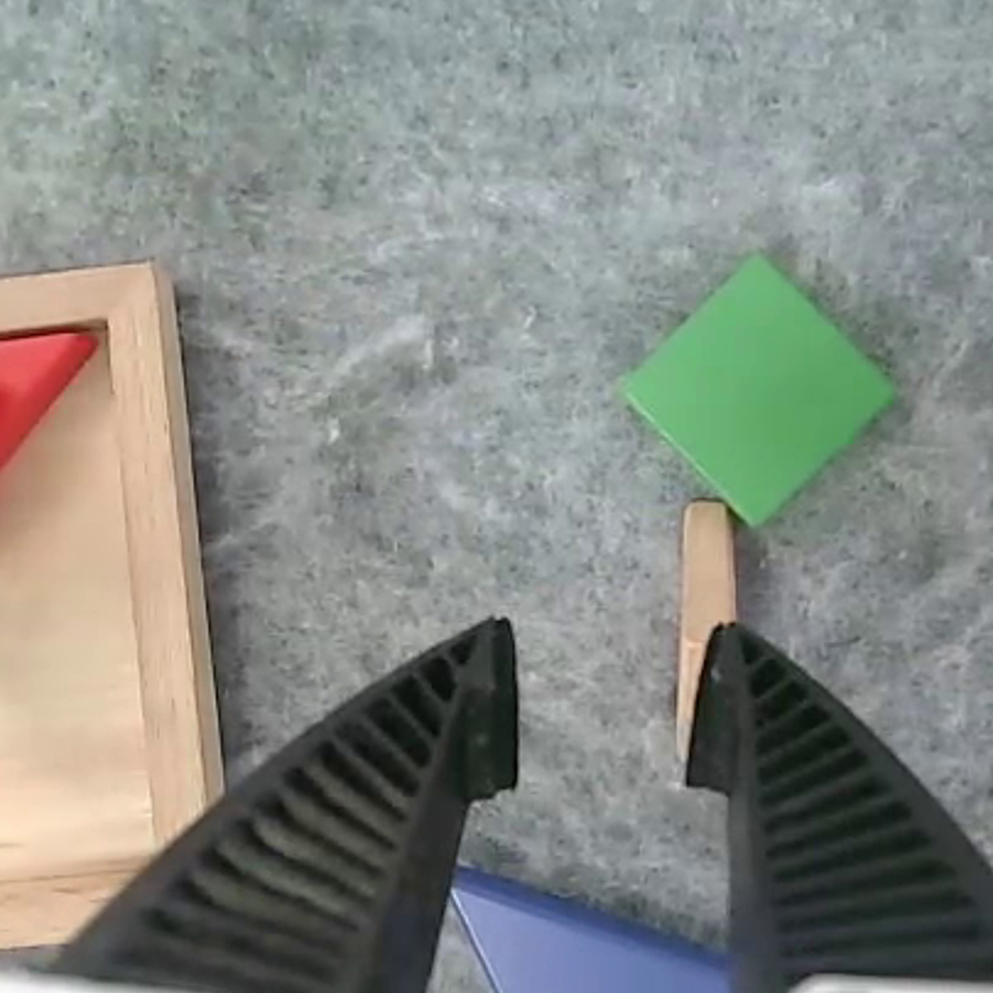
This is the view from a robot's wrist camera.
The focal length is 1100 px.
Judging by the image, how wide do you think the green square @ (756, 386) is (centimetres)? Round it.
Approx. 4 centimetres.
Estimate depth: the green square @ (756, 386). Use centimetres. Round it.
Approx. 20 centimetres.
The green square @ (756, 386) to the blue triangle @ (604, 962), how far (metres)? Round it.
Approx. 0.11 metres.
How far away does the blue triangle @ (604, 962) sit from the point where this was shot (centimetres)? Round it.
Approx. 20 centimetres.
